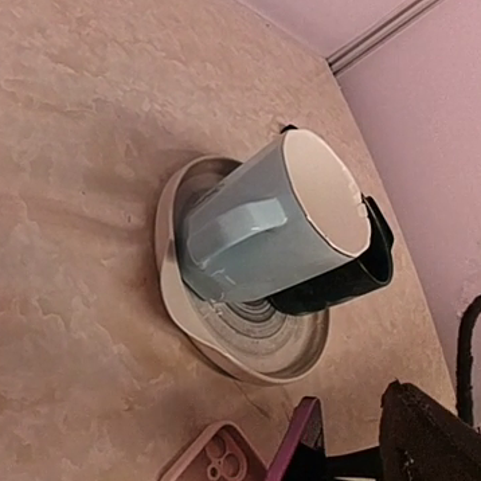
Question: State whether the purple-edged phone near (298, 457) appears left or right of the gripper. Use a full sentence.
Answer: To center on the purple-edged phone near (298, 457), the arm must translate right.

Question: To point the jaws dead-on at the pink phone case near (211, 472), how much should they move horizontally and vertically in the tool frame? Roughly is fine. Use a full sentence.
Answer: Relative to where the gripper currently aims, the pink phone case near (211, 472) lies 2 cm to the right and 19 cm down.

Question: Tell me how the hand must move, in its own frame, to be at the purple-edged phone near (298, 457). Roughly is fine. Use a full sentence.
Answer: The TCP reaches the purple-edged phone near (298, 457) after a tool-frame translation of 5 cm to the right, 10 cm down and 5 cm forward.

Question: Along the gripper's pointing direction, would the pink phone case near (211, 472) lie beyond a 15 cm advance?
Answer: no

